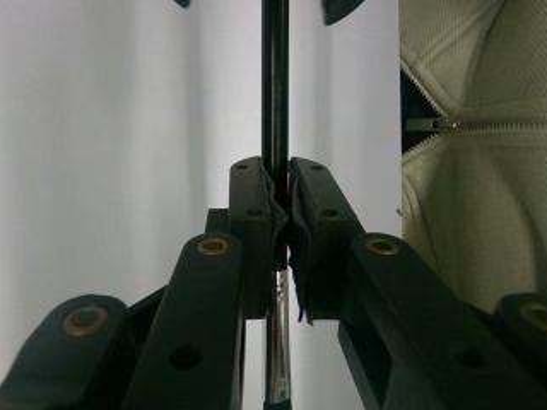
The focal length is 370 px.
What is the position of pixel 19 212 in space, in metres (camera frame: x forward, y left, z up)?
(0.157, 0.113, -0.003)

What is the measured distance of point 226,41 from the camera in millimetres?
170

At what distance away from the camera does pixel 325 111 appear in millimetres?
180

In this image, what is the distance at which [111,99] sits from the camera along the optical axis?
0.531ft

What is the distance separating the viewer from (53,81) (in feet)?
0.51

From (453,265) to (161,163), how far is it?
20.4 centimetres

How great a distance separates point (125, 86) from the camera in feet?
0.53

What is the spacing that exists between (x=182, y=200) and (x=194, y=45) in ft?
0.23

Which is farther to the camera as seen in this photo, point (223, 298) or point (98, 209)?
point (98, 209)

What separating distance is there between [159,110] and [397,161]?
11.9 centimetres

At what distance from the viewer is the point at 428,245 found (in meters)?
0.27

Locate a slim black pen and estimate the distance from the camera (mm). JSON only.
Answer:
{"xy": [274, 84], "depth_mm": 97}

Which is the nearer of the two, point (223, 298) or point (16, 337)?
point (223, 298)

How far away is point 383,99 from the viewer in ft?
0.61

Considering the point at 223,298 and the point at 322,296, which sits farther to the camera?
the point at 322,296

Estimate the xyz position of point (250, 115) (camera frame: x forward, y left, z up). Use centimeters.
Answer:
(17.4, 1.1, 4.2)

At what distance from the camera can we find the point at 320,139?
18.1cm

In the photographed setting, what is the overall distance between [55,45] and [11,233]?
8.6cm
